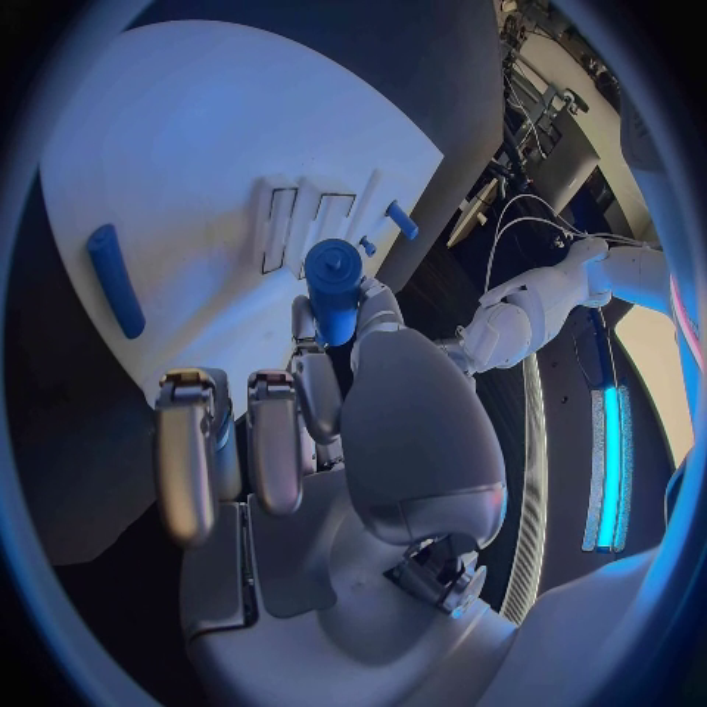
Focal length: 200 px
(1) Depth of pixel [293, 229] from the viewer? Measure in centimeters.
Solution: Pixel [293, 229] lies at roughly 12.9 centimeters from the camera.
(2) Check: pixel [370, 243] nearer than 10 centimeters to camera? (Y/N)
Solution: N
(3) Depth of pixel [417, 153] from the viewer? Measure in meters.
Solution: The range from the camera to pixel [417, 153] is 0.184 meters.
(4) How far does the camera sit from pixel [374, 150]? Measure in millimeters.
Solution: Pixel [374, 150] lies at roughly 141 millimeters from the camera.
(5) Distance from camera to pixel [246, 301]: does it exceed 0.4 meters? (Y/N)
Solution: N
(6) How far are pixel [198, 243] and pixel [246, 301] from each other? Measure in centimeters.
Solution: Straight-line distance, pixel [198, 243] to pixel [246, 301]: 7.2 centimeters.
